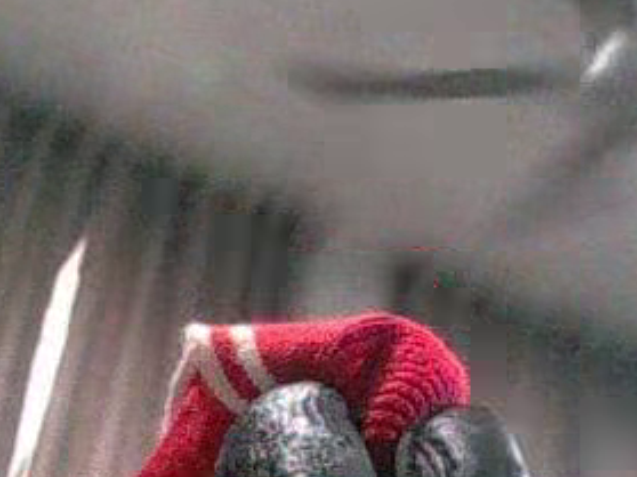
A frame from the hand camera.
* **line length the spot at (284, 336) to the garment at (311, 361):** 9 mm
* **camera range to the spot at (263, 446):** 76 mm
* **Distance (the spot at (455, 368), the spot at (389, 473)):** 18 mm
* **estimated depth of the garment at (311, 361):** 99 mm
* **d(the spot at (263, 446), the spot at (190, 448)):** 31 mm
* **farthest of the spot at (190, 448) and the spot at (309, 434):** The spot at (190, 448)
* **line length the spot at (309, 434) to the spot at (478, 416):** 17 mm
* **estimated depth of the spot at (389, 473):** 82 mm
